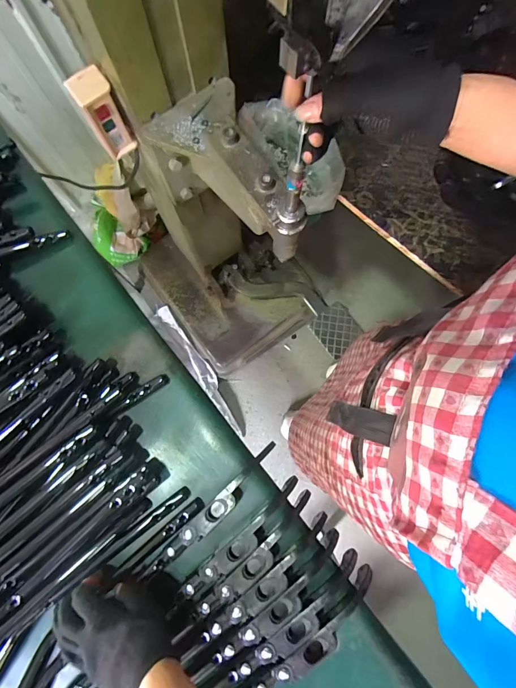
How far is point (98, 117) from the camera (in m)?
0.485
